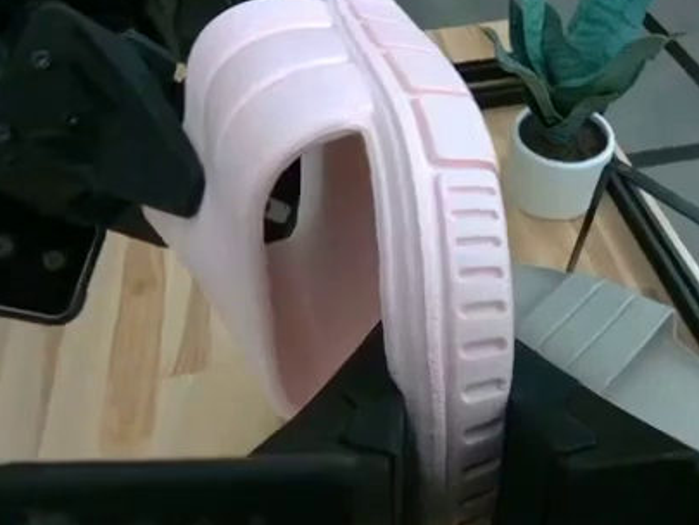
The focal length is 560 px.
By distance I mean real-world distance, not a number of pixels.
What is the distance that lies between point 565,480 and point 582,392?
0.016 meters

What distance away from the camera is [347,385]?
7.6cm

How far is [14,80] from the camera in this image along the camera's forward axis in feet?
0.515

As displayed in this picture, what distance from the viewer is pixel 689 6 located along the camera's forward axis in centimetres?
233.5

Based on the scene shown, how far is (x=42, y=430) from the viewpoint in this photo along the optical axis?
1.514ft

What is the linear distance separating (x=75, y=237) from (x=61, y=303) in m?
0.024

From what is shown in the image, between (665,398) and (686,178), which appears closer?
(665,398)

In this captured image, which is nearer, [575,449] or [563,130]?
[575,449]

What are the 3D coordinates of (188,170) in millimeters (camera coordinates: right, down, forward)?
(-38, -22, 137)

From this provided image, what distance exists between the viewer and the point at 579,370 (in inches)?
13.33

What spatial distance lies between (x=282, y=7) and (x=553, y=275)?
0.356 meters

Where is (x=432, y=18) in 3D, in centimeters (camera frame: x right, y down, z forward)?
(37.0, -108.7, 243.9)

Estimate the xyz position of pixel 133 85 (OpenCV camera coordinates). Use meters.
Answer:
(-0.057, -0.047, 0.152)

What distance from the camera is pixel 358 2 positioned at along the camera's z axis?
11.4cm

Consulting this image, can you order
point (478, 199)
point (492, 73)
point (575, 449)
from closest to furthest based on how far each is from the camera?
1. point (575, 449)
2. point (478, 199)
3. point (492, 73)

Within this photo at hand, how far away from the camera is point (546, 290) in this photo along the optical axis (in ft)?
1.325

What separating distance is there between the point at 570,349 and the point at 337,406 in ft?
1.039

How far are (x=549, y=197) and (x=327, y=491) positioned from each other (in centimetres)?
52.8

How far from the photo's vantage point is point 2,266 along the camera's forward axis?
0.633 ft

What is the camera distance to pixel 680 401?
352 millimetres

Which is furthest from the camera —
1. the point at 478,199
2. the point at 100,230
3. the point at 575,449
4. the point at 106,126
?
the point at 100,230

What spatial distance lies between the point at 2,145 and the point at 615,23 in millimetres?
460

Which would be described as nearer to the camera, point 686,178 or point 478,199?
point 478,199
